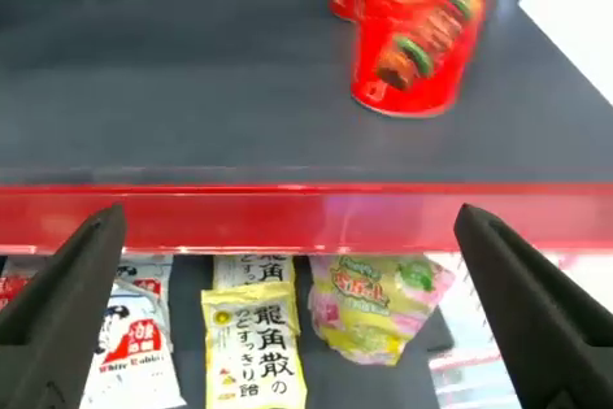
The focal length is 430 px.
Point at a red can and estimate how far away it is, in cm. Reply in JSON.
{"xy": [417, 33], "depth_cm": 23.4}
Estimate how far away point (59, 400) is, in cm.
8.3
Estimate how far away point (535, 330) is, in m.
0.085
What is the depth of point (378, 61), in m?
0.253
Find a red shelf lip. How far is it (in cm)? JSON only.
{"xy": [296, 218], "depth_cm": 24.5}
